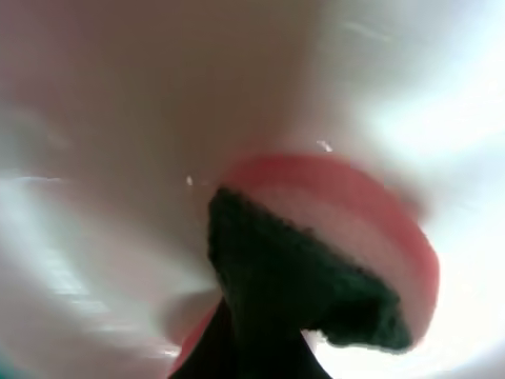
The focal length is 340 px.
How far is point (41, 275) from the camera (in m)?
0.098
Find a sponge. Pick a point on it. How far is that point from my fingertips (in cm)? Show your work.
Where the fingertips would meet: pixel (247, 311), depth ≈ 9.5 cm
Sponge: pixel (323, 257), depth ≈ 8.1 cm
Ahead = object depth − fingertip depth = 8.1 − 9.5 = -1.4 cm
Right of the fingertips ≈ 1.8 cm
Down from the fingertips ≈ -1.8 cm
Straight-line distance = √(ahead² + right² + down²) = √((-1.4)² + 1.8² + (-1.8)²) = 2.9 cm
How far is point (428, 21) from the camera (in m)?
0.061
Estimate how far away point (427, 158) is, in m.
0.077
